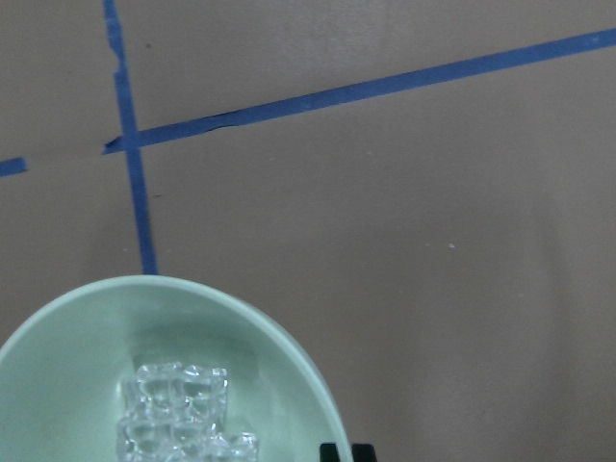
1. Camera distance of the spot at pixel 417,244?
~26.4 cm.
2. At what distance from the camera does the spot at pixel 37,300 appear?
~28.4 cm.
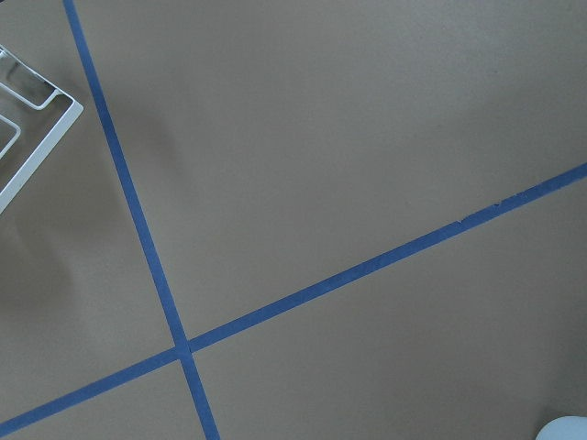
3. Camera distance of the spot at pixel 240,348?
~32.6 cm.
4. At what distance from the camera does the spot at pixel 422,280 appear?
~32.1 cm.
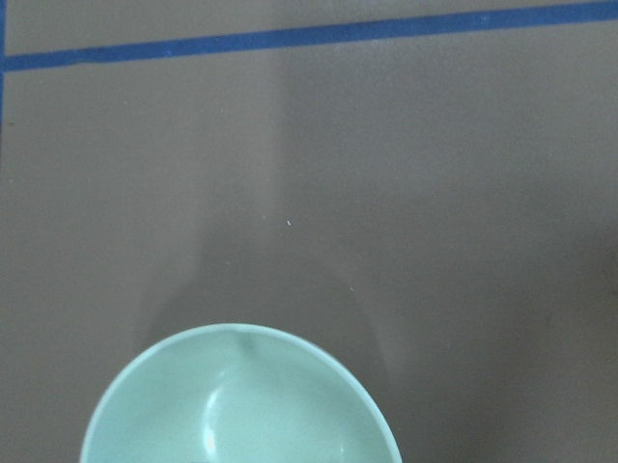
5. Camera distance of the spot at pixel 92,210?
~25.6 cm.
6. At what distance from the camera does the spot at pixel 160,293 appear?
~24.7 cm.
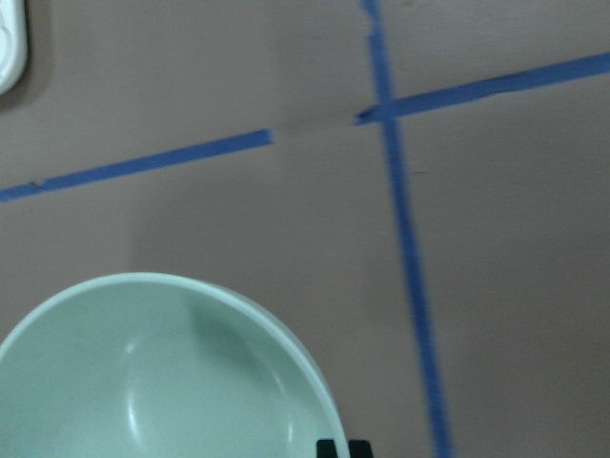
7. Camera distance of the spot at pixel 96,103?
~31.5 cm.
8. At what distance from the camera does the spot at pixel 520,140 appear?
~22.8 cm.
